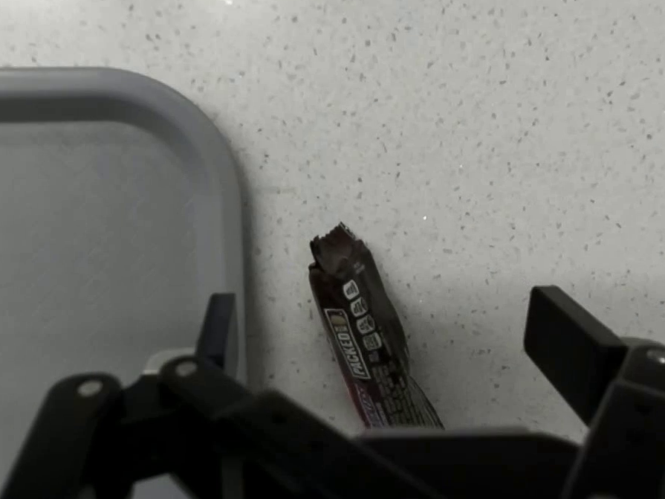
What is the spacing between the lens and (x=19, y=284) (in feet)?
0.742

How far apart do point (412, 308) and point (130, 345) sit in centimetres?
13.7

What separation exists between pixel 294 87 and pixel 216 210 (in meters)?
0.066

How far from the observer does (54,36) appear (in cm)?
21.6

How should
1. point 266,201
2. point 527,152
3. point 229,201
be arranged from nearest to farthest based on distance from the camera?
point 229,201
point 266,201
point 527,152

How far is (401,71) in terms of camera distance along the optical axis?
25.4 cm

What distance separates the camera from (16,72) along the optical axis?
201 mm

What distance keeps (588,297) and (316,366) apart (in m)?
0.148

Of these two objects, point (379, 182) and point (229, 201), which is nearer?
point (229, 201)

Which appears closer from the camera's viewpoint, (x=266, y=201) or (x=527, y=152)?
(x=266, y=201)

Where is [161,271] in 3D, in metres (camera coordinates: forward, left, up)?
(0.240, 0.078, -0.010)

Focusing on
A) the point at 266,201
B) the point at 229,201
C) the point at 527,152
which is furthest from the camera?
the point at 527,152

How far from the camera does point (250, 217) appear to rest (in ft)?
0.815

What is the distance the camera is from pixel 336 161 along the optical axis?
0.254m

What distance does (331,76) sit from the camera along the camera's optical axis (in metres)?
0.247

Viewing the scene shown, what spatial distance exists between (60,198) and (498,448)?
0.204 meters

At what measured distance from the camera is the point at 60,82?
0.668 ft

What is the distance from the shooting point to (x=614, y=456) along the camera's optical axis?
0.268ft

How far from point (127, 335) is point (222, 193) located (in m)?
0.080

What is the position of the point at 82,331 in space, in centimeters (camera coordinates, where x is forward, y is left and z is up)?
(23.6, 11.3, -3.7)

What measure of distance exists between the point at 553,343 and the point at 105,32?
8.08 inches

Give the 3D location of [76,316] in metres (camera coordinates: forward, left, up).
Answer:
(0.234, 0.115, -0.030)

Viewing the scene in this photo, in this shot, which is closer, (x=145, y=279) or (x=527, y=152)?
(x=145, y=279)
